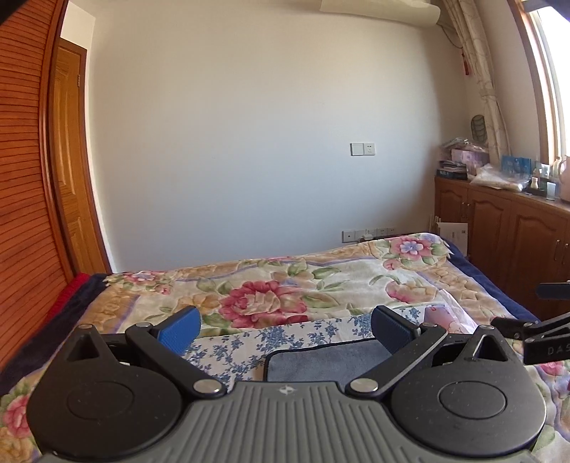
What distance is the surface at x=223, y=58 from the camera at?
1.37 m
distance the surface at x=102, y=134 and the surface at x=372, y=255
1.91 m
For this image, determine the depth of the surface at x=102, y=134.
1.43 m
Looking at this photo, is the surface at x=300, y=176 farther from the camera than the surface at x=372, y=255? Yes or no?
yes
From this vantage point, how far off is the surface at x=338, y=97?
1.52 m
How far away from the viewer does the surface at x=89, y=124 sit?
1.38 m
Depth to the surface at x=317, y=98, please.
1.51 m
